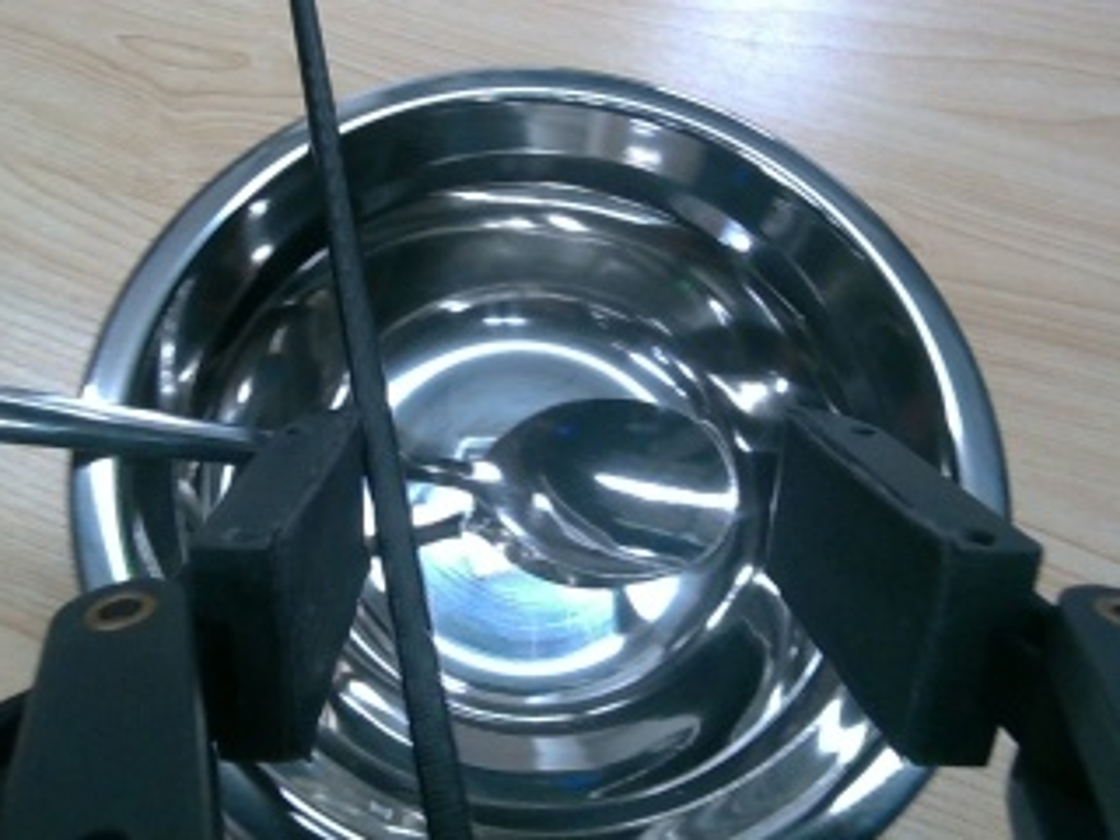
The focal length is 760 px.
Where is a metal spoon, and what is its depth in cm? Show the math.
Pixel: (600, 488)
Endpoints: (469, 516), (734, 468)
Span in pixels = sqrt((734 - 469)**2 + (516 - 468)**2) = 269 px
Actual span ~ 5.3 cm
Distance = focal length * actual span / span in pixels = 760 * 5.3 / 269 = 15.0 cm
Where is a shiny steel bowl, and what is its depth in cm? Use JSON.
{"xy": [621, 253], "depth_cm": 15.5}
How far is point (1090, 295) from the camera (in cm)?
18.8
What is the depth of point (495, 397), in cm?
15.9
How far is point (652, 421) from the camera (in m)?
0.152
